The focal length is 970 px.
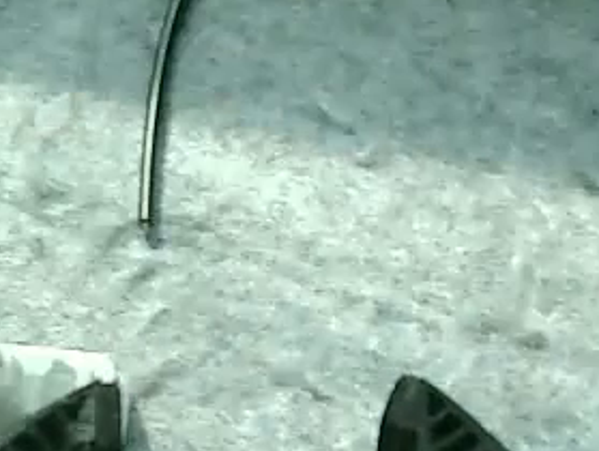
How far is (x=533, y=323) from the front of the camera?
7.81 inches

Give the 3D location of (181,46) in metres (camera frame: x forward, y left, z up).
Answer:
(0.223, 0.027, 0.042)

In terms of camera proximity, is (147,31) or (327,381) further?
(147,31)

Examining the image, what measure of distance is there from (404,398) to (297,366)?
65 mm

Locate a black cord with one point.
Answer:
(174, 9)

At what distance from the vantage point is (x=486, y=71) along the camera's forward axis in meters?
0.220

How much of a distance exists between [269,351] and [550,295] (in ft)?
0.188

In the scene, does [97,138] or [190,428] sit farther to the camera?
[97,138]

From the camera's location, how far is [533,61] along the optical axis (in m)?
0.221

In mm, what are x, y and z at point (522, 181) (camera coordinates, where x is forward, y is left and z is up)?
(210, -47, 9)

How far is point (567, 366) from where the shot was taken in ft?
0.640

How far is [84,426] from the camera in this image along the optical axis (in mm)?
113

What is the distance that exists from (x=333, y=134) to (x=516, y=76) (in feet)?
0.138

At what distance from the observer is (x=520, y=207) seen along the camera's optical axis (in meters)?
0.208

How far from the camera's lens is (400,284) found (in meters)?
0.201

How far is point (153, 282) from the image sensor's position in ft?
0.658

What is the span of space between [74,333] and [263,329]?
1.54 inches
